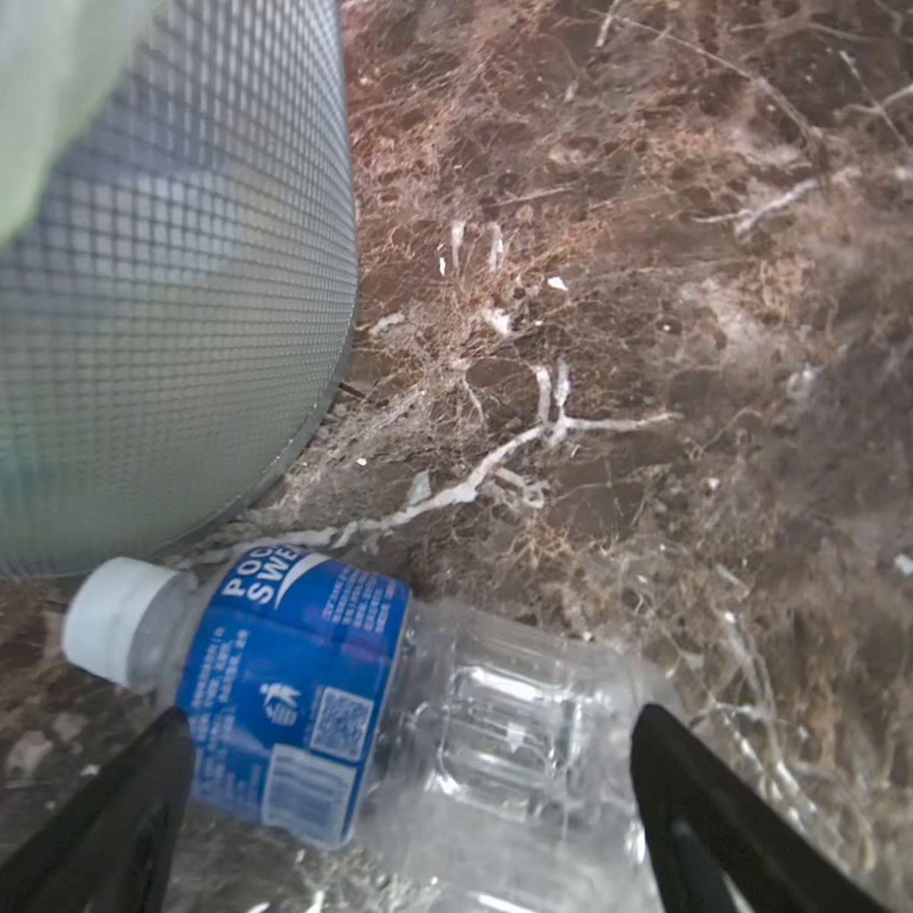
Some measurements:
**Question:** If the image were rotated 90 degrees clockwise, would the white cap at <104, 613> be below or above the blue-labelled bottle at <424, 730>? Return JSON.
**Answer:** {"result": "above"}

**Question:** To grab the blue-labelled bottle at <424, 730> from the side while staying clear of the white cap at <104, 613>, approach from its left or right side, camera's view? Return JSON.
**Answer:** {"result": "right"}

